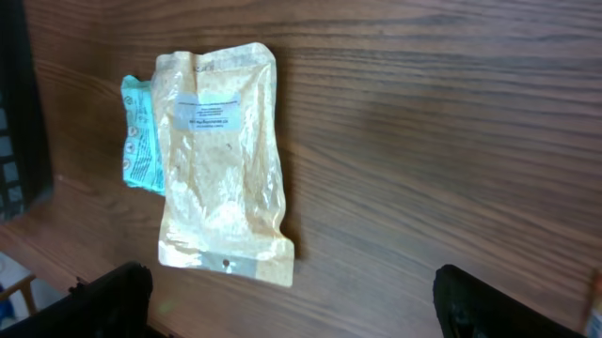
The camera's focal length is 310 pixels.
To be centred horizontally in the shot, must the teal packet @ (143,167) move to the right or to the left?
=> right
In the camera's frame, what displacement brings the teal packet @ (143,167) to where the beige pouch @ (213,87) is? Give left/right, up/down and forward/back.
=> 9.3cm right, then 7.2cm up, then 5.6cm back
